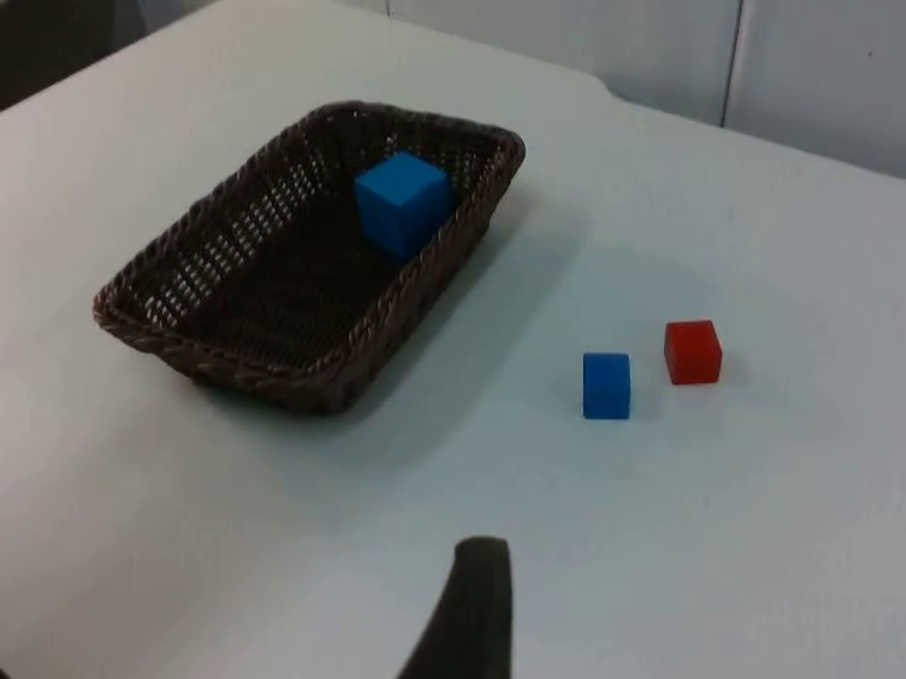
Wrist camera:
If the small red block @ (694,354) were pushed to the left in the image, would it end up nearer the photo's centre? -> yes
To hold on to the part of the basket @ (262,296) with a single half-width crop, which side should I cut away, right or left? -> right
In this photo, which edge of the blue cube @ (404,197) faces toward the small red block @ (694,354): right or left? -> right
